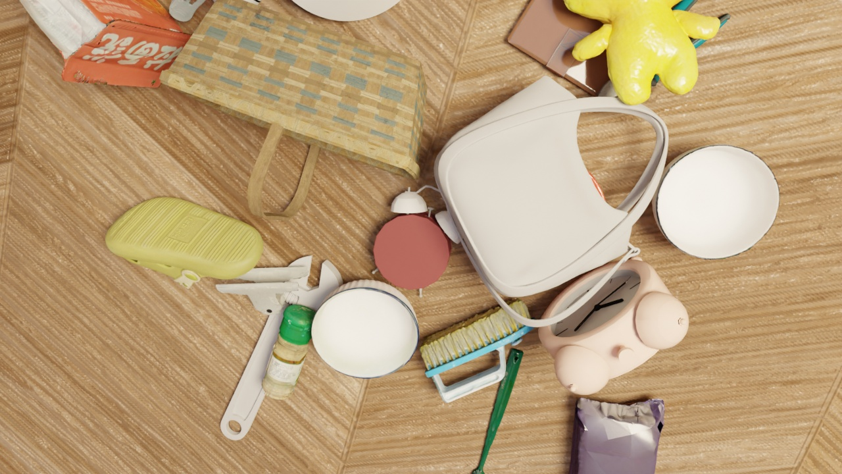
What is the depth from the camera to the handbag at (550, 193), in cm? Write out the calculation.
Opposite edges: (470, 263), (665, 123)
Real size across the line of sight ≈ 23.5 cm
Apparent size = √((665 - 470)² + (263 - 123)²) = 240 px
Focal length ≈ 600 px
Depth = focal length · real size / apparent size = 600 · 23.5 / 240 = 58.8 cm
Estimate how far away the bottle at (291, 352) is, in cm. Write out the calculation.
Opposite edges: (303, 305), (275, 399)
Real size across the line of sight ≈ 11.4 cm
Apparent size = √((303 - 275)² + (399 - 305)²) = 98 px
Depth = focal length · real size / apparent size = 600 · 11.4 / 98 = 69.8 cm
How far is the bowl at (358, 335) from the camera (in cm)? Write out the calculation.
Opposite edges: (311, 329), (418, 329)
Real size across the line of sight ≈ 12.2 cm
Apparent size = 418 - 311 = 107 px
Depth = focal length · real size / apparent size = 600 · 12.2 / 107 = 68.4 cm
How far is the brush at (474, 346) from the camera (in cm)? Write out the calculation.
Opposite edges: (426, 375), (532, 328)
Real size across the line of sight ≈ 13.1 cm
Apparent size = √((532 - 426)² + (375 - 328)²) = 116 px
Depth = focal length · real size / apparent size = 600 · 13.1 / 116 = 67.8 cm
